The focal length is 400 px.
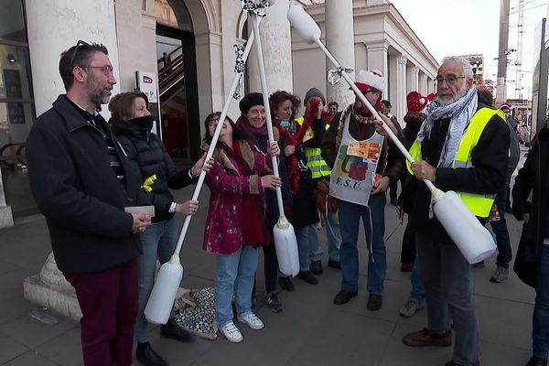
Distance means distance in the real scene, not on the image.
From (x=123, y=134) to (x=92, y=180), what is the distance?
703 millimetres

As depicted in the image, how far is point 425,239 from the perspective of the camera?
8.68 feet

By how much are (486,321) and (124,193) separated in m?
2.89

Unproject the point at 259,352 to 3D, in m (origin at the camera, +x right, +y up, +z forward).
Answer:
(-0.11, -1.21, 2.86)

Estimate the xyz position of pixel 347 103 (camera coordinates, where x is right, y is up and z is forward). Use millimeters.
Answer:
(1721, 1872, 9523)

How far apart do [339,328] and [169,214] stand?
1579 mm

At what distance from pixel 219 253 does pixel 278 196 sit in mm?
610

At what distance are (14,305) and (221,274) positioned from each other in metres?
2.04

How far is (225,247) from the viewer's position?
2.90 meters

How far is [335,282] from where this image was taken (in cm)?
403

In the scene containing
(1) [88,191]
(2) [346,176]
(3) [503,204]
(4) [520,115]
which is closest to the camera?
(1) [88,191]

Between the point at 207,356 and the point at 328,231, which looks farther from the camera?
the point at 328,231

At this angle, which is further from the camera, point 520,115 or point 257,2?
point 520,115

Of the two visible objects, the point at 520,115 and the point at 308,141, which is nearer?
the point at 308,141

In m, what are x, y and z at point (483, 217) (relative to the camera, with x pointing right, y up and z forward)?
(1.24, -0.20, 2.38)

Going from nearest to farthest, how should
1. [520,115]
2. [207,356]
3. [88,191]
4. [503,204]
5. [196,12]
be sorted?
[88,191]
[207,356]
[503,204]
[196,12]
[520,115]

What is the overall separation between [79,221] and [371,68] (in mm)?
14226

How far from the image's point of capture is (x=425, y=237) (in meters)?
2.62

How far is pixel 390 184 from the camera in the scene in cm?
333

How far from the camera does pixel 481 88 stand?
14.7 ft

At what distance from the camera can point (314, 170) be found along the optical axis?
14.2 feet

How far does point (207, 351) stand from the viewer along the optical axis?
2.88 meters

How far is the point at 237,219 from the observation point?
2971mm
